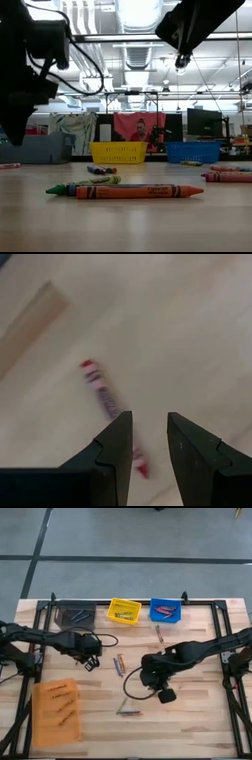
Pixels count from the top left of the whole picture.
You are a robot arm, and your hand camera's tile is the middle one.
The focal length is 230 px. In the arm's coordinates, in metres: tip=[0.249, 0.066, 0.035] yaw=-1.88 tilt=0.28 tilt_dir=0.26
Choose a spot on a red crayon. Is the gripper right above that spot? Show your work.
Red crayon: pixel (108, 404)
Going straight down, the gripper lands at: (155, 403)
Error right in the image ≈ -0.033 m
Error up in the image ≈ -0.002 m
Image right, in the arm's axes = (cos(yaw), sin(yaw)) = (cos(-1.88), sin(-1.88)) = (-0.304, -0.953)
Image up, in the arm's axes = (-sin(yaw), cos(yaw)) = (0.953, -0.304)
Move = error right × image right + error up × image up = -0.033 × (-0.304, -0.953) + (-0.002) × (0.953, -0.304) = (0.008, 0.032) m
New position = tip + move = (0.249, 0.066) + (0.008, 0.032) = (0.257, 0.098) m
Distance to move = √(0.008² + 0.032²) = 0.033 m
Lined up (within 0.02 m)? 0.033 ≥ 0.02, so no
